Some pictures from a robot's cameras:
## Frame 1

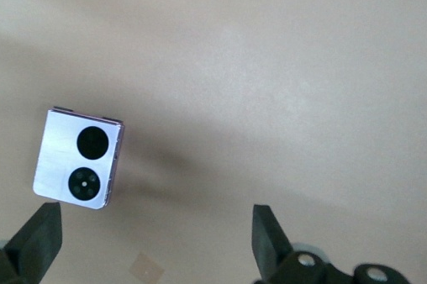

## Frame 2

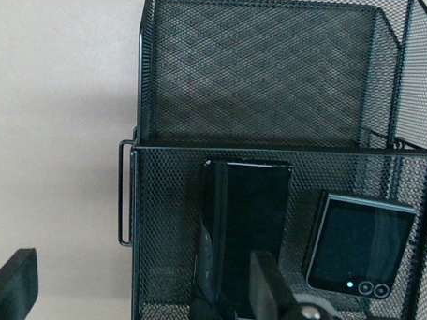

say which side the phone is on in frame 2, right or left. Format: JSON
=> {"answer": "right"}
